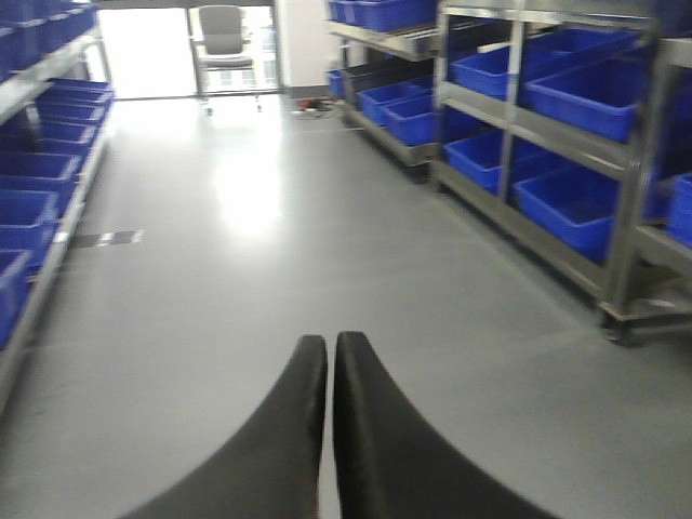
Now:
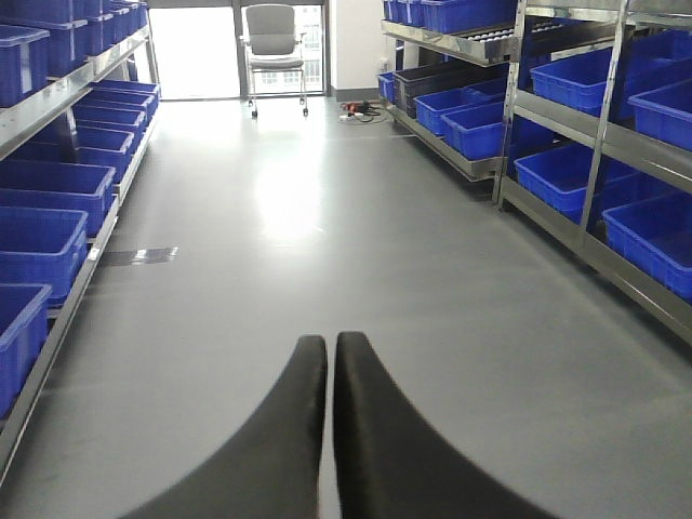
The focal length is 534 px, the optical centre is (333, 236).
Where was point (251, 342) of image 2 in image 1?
[212, 304]
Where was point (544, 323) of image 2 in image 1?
[467, 279]
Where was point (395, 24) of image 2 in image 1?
[338, 23]
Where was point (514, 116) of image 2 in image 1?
[441, 104]
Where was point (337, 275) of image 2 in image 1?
[290, 248]
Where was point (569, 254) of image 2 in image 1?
[493, 224]
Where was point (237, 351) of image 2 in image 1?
[200, 312]
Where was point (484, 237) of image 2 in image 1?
[421, 213]
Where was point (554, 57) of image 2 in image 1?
[478, 52]
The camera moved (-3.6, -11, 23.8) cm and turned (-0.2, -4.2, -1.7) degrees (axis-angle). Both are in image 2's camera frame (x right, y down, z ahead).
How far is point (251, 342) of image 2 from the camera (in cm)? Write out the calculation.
In image 1: (212, 304)
Lens distortion: small
Corrected for the turn = (212, 304) rotated by (0.2, 4.2, 1.7) degrees = (251, 298)
Parallax in y = 298 - 342 = -44 px
Pixels from centre = 298 - 236 = 62 px
Depth = (focal length * move down - pixels from centre * move ahead) / parallax = (534 * (-11) - 62 * 23.8) / (-44) = (-5874 - 1475.6) / (-44) = -7349.6 / (-44) = 167.0 cm
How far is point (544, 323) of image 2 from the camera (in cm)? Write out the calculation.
In image 1: (467, 279)
Lens distortion: small
Corrected for the turn = (467, 279) rotated by (0.2, 4.2, 1.7) degrees = (508, 283)
Parallax in y = 283 - 323 = -40 px
Pixels from centre = 283 - 236 = 47 px
Depth = (focal length * move down - pixels from centre * move ahead) / parallax = (534 * (-11) - 47 * 23.8) / (-40) = (-5874 - 1118.6) / (-40) = -6992.6 / (-40) = 174.8 cm
